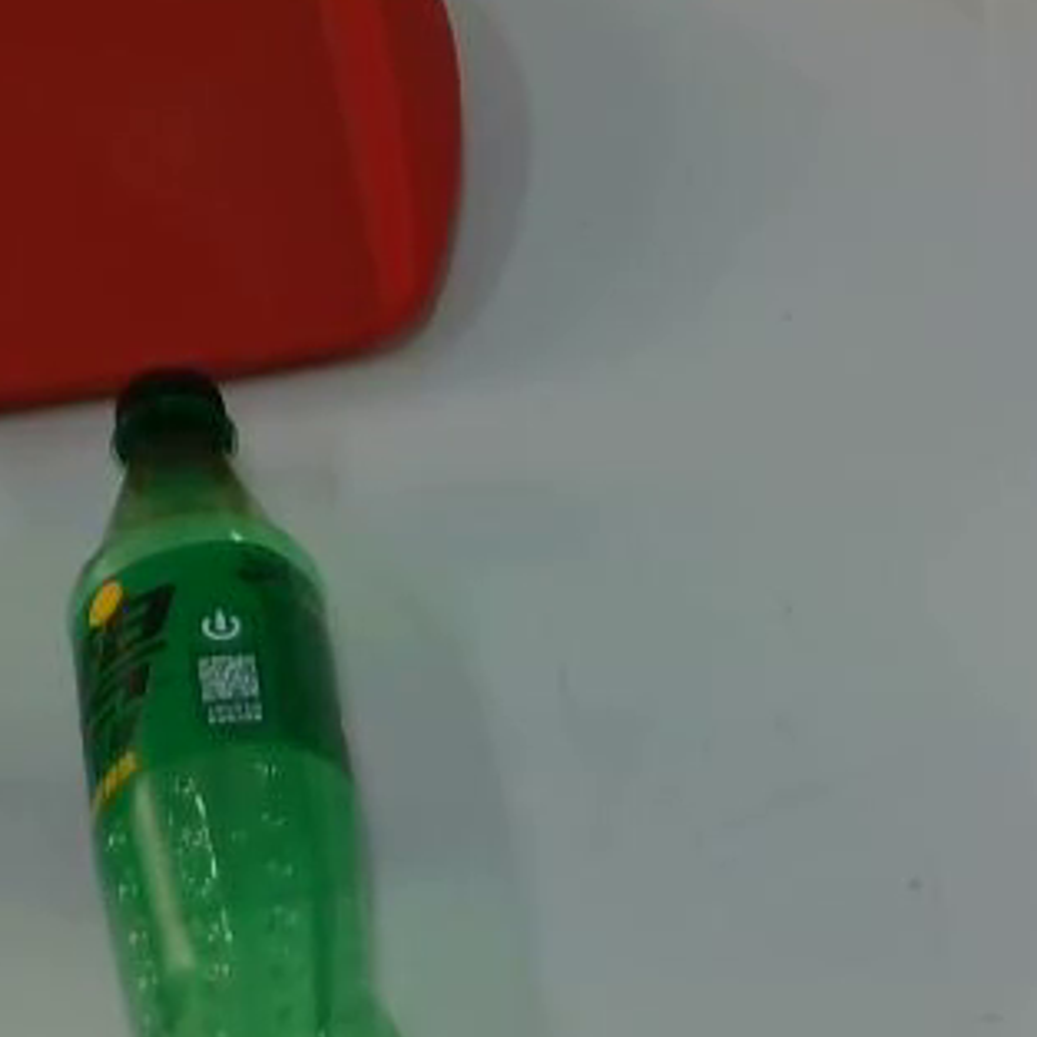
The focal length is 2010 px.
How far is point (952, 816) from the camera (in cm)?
47.4
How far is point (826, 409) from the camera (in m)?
0.563
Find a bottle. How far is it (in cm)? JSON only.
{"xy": [226, 819], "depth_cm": 41.2}
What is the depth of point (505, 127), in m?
0.653
